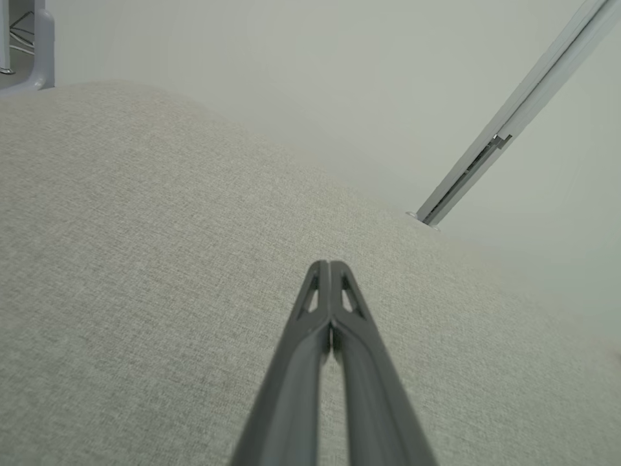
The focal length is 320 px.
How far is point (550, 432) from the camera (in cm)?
25.0
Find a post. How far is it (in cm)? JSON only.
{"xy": [505, 122], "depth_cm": 68.1}
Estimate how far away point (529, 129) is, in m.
0.677
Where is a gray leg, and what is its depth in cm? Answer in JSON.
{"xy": [43, 44], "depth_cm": 69.1}
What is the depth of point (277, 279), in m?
0.230
